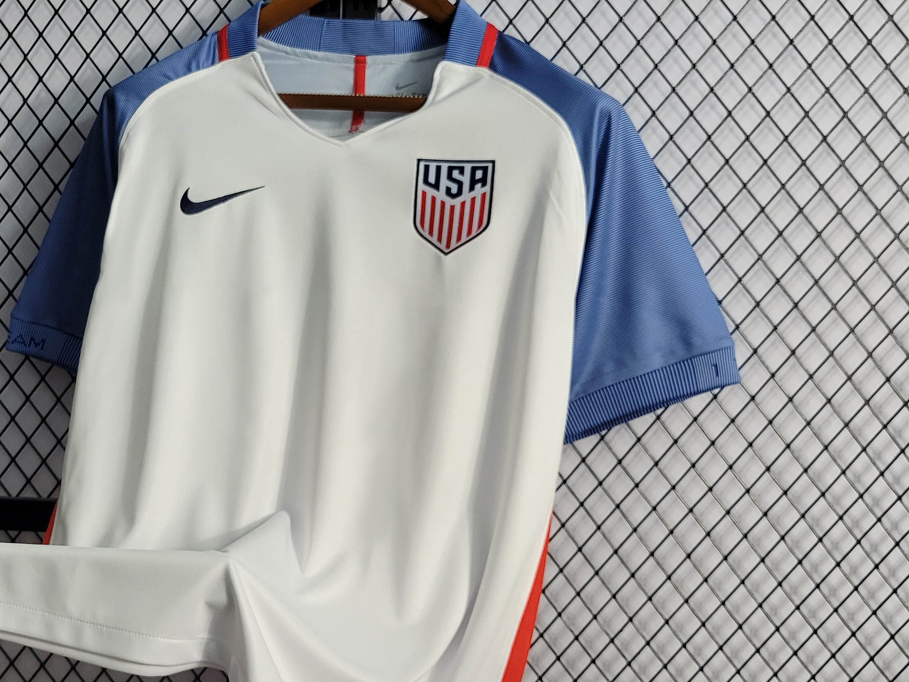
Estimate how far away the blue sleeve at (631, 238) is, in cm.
95.0
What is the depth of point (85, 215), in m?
0.910
